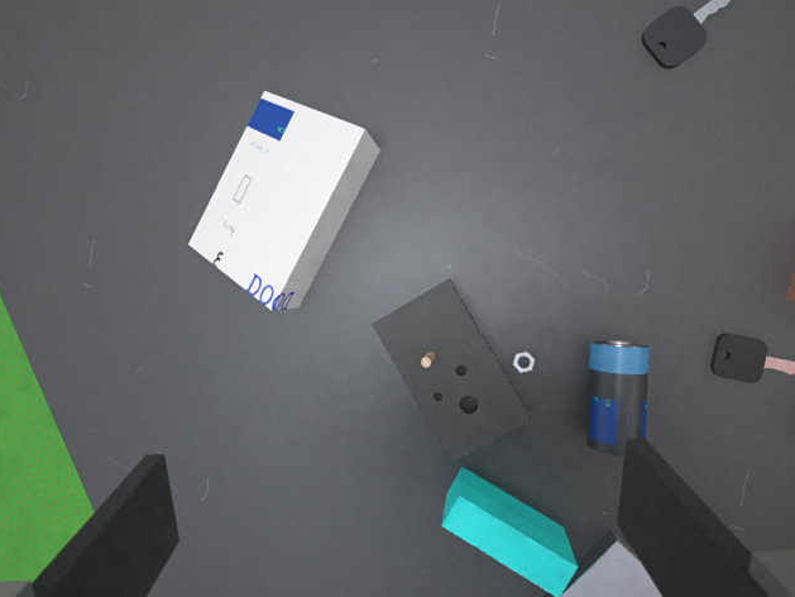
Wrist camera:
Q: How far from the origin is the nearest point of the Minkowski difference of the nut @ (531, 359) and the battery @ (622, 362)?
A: About 0.026 m
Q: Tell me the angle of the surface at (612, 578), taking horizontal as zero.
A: About 0 deg
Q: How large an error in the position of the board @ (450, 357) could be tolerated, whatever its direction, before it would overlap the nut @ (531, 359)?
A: About 0.006 m
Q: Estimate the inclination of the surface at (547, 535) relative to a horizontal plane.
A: About 90 deg
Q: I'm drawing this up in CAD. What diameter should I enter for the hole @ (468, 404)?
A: About 0.009 m
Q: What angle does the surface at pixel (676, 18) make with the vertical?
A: About 90 deg
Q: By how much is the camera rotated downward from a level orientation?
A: About 80 deg
